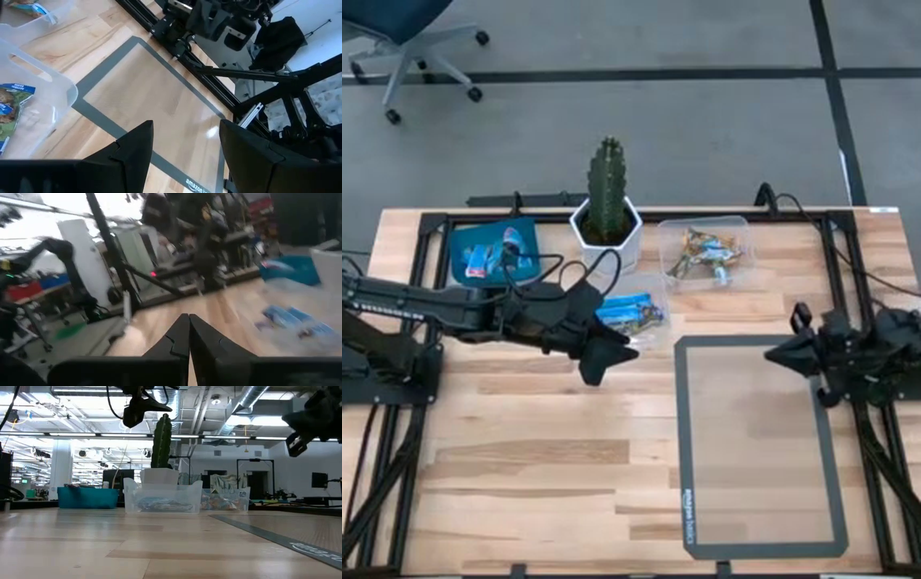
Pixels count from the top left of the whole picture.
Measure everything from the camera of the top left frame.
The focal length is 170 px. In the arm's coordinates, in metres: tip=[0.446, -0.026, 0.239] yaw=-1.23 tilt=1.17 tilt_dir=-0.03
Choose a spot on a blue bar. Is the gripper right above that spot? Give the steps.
Blue bar: pixel (9, 104)
Spot straight below the gripper: (75, 190)
Gap right in the image ≈ -0.120 m
Gap up in the image ≈ 0.085 m
Image right, in the arm's axes = (cos(yaw), sin(yaw)) = (cos(-1.23), sin(-1.23)) = (0.334, -0.942)
Image up, in the arm's axes = (-sin(yaw), cos(yaw)) = (0.942, 0.334)
Move = gap right * image right + gap up * image up = -0.120 * (0.334, -0.942) + 0.085 * (0.942, 0.334) = (0.040, 0.141) m
Target = tip + move = (0.446, -0.026) + (0.040, 0.141) = (0.486, 0.115) m
Distance to move = sqrt(0.040^2 + 0.141^2) = 0.147 m
Lined up (within 0.02 m)? 0.147 >= 0.02, so no
